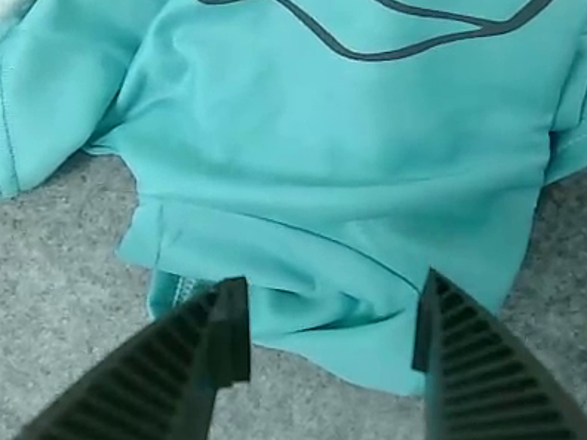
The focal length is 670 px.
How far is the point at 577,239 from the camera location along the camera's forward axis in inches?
9.48

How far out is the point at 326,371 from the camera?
0.810ft

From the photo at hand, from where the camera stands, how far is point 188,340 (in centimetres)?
11.1

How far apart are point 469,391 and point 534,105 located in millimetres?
139

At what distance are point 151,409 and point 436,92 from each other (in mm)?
142

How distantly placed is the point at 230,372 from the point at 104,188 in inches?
5.78

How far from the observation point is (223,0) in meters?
0.205

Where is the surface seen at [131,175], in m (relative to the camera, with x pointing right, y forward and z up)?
(-0.061, 0.248, 0.017)

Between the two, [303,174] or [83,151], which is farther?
[83,151]

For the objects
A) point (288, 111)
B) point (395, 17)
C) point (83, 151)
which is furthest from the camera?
point (83, 151)

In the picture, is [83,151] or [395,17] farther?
[83,151]

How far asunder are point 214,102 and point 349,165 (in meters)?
0.049

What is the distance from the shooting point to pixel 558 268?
0.242 metres

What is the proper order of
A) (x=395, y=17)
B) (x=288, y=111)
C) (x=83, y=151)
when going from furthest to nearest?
(x=83, y=151)
(x=288, y=111)
(x=395, y=17)

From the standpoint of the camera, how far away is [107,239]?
0.251 metres

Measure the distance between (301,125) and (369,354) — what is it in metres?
0.080

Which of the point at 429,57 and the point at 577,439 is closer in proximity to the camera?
the point at 577,439

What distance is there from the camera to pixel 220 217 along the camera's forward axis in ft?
0.692

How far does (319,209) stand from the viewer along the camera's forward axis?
21.0 cm

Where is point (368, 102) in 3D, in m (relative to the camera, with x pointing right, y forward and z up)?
(0.023, 0.205, 0.036)

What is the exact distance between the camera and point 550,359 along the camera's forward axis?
24.3 centimetres

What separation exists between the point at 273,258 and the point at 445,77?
0.265ft

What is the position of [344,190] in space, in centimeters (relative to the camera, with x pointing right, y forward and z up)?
(1.6, 21.0, 0.9)
